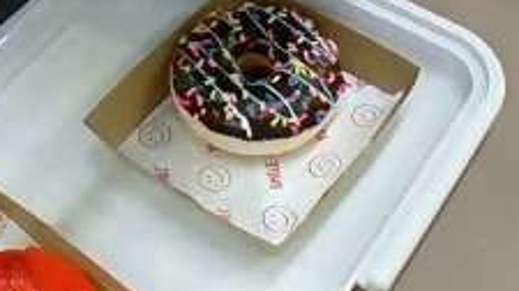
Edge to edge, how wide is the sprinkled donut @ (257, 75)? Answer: 91 millimetres.
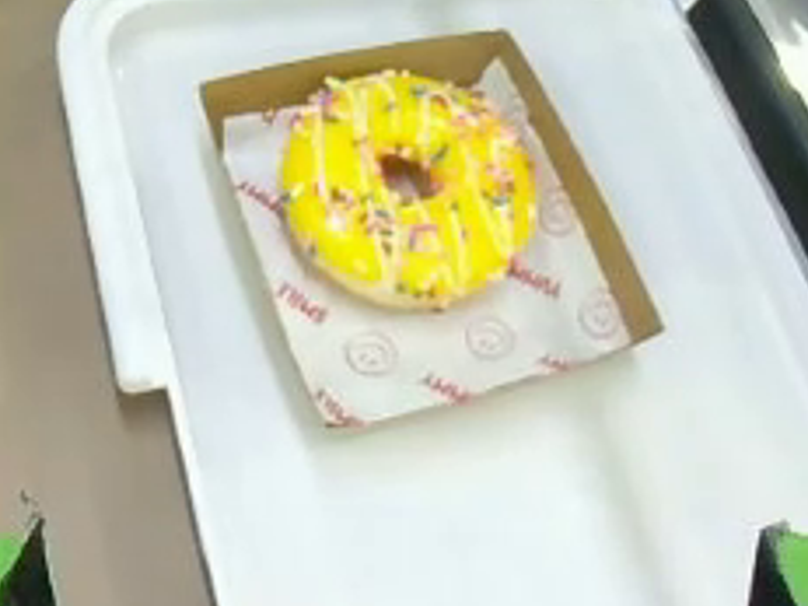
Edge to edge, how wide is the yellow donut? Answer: 92 millimetres.
